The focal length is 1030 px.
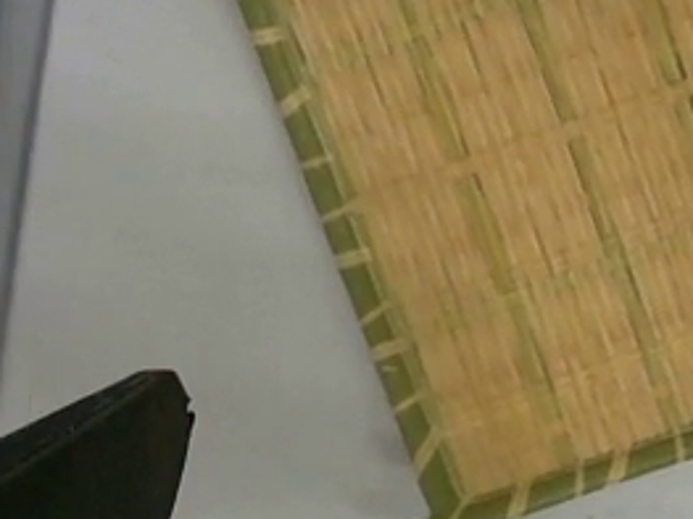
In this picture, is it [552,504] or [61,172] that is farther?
[61,172]

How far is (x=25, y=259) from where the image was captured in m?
0.353

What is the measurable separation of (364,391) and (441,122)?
88 mm

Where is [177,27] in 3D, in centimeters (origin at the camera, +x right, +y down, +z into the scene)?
(-5.0, -7.0, 33.0)

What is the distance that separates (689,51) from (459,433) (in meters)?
0.133

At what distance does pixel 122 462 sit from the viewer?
13.0 cm

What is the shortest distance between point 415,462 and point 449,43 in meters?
0.125

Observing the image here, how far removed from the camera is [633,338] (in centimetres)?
30.2

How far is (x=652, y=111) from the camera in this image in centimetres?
29.4

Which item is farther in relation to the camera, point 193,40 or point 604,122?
point 193,40

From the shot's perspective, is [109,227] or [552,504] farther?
[109,227]

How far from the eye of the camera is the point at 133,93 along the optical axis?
336 mm

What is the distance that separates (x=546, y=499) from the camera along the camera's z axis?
11.94 inches

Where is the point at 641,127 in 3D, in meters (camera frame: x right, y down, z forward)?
(0.087, -0.039, 0.296)

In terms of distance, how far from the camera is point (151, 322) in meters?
0.345

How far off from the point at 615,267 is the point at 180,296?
0.138 metres

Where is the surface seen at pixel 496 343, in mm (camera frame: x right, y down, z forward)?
(46, 26, 311)

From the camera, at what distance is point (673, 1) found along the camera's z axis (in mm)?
288

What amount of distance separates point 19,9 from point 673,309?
0.233 m

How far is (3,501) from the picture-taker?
10.3cm

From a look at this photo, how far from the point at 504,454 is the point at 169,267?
121mm
